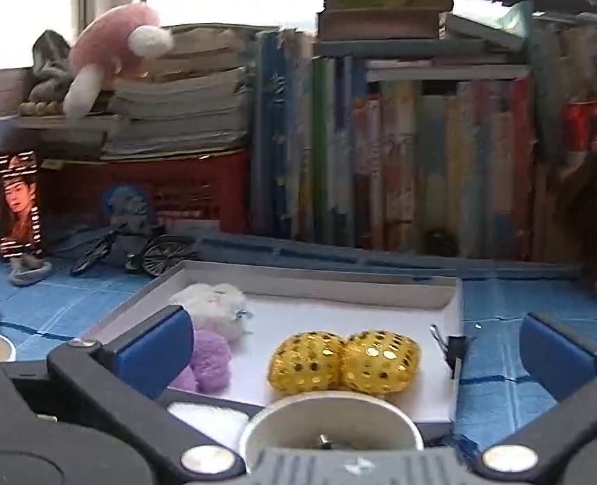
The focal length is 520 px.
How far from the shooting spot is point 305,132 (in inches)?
25.34

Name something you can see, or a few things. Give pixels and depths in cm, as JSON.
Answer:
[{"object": "box", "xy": [298, 286], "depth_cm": 53.7}]

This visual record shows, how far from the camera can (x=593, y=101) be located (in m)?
0.527

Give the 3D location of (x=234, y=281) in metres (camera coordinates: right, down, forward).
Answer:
(-0.069, 0.042, 0.556)

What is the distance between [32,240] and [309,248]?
1.348ft

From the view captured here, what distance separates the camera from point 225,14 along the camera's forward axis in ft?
2.812

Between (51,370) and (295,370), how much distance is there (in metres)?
0.290

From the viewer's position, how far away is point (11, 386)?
0.238ft

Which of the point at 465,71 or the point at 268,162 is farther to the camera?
the point at 268,162

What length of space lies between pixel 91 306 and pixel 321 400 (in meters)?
0.377

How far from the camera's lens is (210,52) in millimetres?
645

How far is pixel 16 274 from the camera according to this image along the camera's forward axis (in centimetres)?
58.9

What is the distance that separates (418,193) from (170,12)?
597mm

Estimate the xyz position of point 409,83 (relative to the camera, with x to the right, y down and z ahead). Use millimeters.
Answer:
(136, -197, 611)

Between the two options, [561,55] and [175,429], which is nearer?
[175,429]

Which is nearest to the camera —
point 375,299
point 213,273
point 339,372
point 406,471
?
point 406,471

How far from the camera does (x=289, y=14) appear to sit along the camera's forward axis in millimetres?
787

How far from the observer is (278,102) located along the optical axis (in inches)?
24.91
